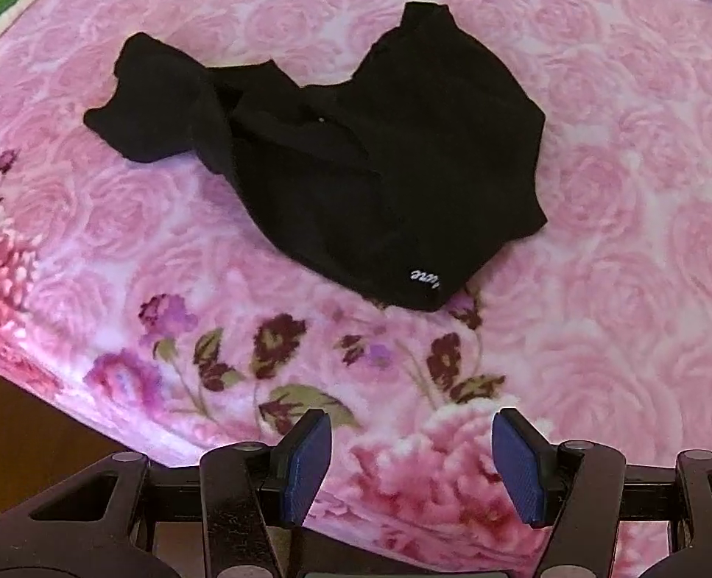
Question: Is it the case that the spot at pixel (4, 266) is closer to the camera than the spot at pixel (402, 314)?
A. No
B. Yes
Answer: A.

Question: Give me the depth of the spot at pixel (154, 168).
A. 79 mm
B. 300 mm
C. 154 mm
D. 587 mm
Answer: D.

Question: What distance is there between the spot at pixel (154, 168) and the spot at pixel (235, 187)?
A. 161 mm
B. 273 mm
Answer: A.

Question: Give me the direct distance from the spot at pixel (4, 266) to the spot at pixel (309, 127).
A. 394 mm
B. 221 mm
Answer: A.

